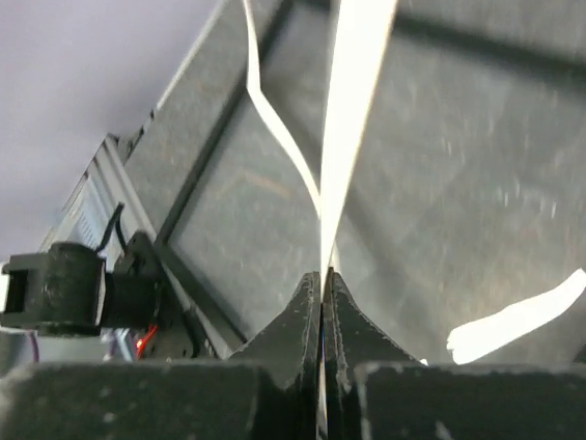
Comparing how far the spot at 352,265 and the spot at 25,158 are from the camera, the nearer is the spot at 352,265.
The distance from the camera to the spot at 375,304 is 13.7 inches.
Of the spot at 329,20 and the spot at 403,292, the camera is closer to the spot at 403,292.
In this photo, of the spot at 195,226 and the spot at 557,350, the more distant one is the spot at 195,226.
